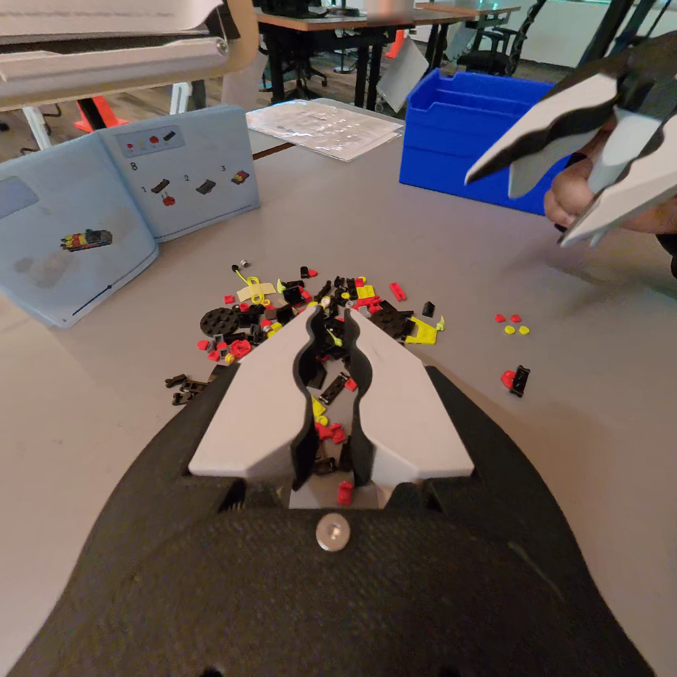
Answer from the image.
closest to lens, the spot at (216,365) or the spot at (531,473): spot at (531,473)
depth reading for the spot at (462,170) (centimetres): 38.6
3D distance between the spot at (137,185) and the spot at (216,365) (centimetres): 19.9
